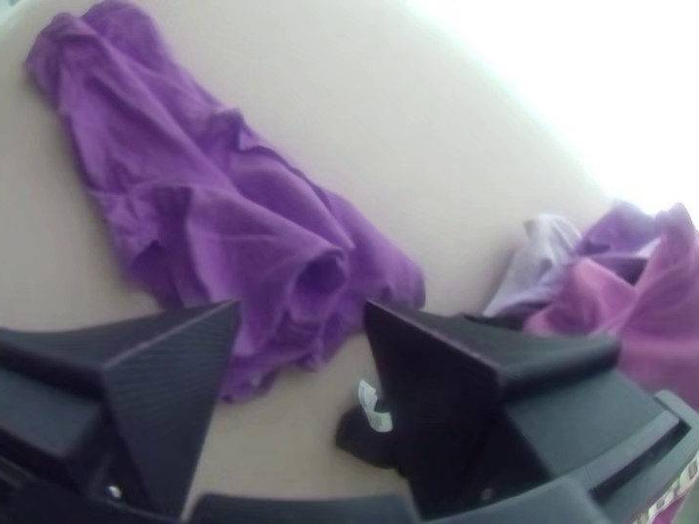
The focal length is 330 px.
The distance between the lens and the point at 222,81 is 0.282 m.
The distance between the lens and the point at 315,115 is 0.288 m.
The distance between the lens and the point at 525,106 is 0.329 m.
The distance between the lens and the point at 320,195 is 0.246 m.
